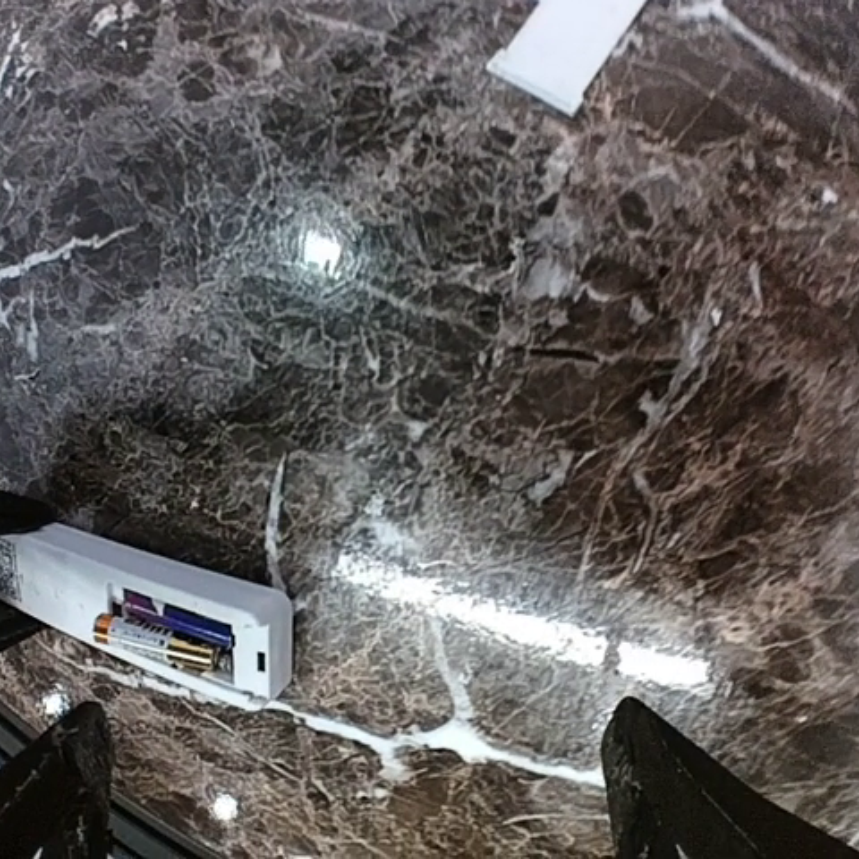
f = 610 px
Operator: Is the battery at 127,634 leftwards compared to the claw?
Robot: Yes
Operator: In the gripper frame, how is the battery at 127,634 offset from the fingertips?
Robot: Left by 7.3 cm, down by 4.9 cm, forward by 7.2 cm
